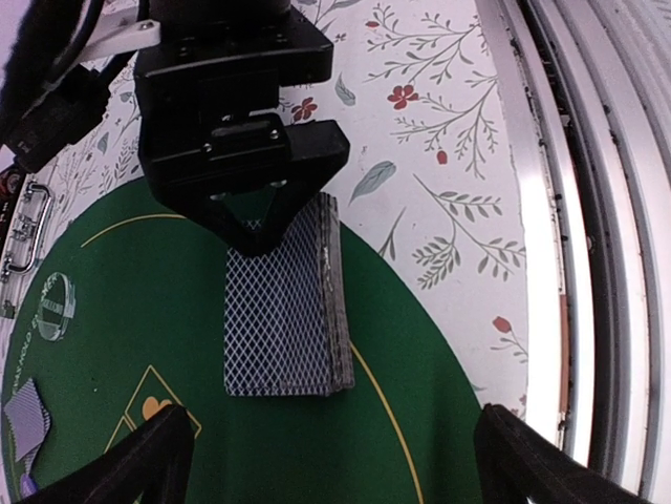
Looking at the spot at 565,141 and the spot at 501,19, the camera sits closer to the spot at 565,141.
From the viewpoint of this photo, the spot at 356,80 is 0.21 meters away.
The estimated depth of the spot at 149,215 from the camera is 0.23 meters.
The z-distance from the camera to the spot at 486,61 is 0.18 meters.
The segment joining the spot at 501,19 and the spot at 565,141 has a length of 0.11 meters.
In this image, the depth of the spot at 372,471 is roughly 0.13 meters.
